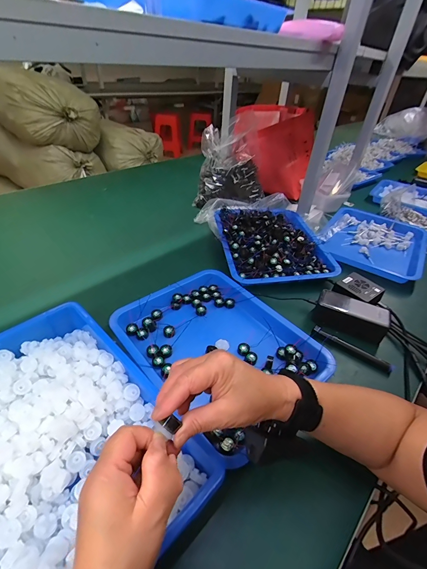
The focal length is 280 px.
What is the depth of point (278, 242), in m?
0.704
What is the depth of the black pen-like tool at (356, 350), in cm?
50.6
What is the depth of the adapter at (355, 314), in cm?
54.4
